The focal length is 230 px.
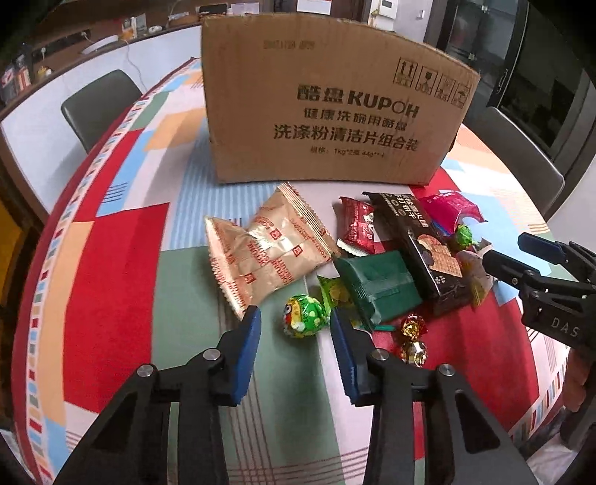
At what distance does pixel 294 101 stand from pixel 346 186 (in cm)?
10.2

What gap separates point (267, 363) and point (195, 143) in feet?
0.86

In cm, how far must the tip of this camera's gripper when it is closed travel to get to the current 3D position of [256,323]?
3.0

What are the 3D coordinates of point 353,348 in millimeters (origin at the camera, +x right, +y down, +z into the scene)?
(23, 38, 84)

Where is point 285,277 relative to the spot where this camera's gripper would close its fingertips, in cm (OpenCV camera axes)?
(-0.6, -2.1, 0.6)

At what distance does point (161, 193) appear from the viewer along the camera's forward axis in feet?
0.64

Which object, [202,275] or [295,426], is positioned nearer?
[295,426]

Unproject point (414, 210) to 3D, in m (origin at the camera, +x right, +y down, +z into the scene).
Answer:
(0.108, -0.040, 0.186)

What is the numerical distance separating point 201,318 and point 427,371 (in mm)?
132

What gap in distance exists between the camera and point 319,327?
0.412ft

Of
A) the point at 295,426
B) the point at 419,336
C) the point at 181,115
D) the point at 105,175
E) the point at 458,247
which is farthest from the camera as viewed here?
the point at 181,115

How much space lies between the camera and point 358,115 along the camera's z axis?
0.498 feet

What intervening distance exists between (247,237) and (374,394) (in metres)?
0.10

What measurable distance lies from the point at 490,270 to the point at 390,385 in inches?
5.31

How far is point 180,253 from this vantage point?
16.2 centimetres

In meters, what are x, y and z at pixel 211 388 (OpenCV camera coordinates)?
(-0.028, 0.044, 0.062)

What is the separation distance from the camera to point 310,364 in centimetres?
12.8

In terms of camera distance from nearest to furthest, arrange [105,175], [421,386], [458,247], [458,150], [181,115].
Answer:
[421,386] < [458,247] < [105,175] < [181,115] < [458,150]

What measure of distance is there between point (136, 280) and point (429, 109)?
27.8cm

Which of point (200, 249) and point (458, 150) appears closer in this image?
point (200, 249)

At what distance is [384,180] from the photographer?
0.22m

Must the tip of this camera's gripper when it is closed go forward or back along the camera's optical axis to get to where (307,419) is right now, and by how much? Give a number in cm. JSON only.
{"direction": "back", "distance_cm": 2.1}

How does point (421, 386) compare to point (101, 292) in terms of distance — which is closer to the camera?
point (421, 386)

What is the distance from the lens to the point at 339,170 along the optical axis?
202mm

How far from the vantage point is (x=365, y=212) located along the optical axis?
0.565 feet

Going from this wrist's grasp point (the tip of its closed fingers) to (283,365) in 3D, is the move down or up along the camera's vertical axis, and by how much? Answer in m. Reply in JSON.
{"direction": "down", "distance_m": 0.032}

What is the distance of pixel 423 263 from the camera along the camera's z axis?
14.8 centimetres
